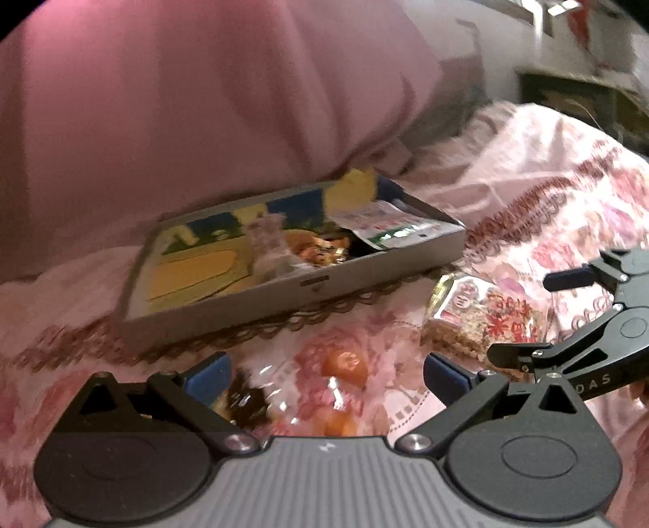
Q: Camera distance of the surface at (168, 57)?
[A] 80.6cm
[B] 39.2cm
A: [B] 39.2cm
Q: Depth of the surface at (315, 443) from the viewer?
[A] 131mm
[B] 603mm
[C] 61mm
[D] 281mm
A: [C] 61mm
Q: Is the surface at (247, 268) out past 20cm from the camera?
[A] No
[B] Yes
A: [B] Yes
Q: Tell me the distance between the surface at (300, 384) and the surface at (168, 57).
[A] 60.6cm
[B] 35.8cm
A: [A] 60.6cm
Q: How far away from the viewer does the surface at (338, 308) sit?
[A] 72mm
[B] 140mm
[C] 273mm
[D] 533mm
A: [C] 273mm
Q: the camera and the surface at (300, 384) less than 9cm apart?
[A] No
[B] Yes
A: [A] No
